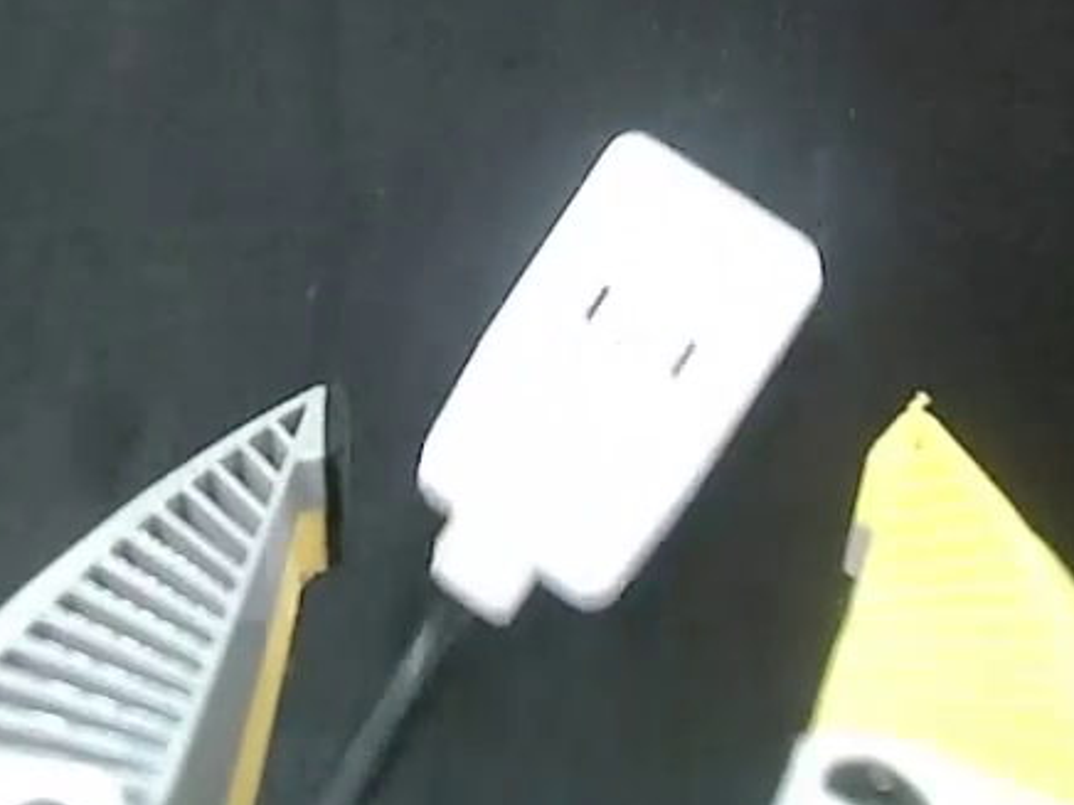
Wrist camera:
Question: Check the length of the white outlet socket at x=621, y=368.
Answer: 2.4 in

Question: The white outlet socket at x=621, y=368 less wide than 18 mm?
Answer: nope

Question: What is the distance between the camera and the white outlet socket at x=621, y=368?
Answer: 5.3 in

